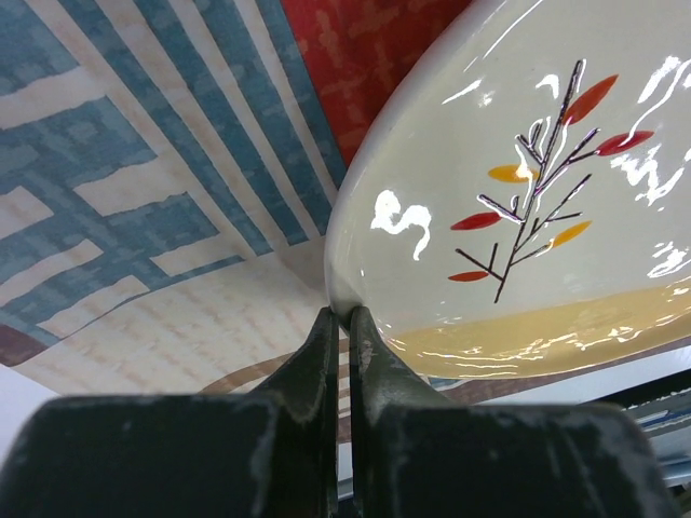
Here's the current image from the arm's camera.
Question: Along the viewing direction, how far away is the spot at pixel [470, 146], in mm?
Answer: 108 mm

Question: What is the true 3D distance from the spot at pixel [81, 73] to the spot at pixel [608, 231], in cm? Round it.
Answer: 16 cm

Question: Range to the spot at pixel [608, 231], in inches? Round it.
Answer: 6 in

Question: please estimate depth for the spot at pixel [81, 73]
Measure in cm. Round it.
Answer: 9 cm

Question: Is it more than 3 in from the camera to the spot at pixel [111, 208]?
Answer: Yep

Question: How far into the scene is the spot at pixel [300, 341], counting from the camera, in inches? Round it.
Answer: 7 in

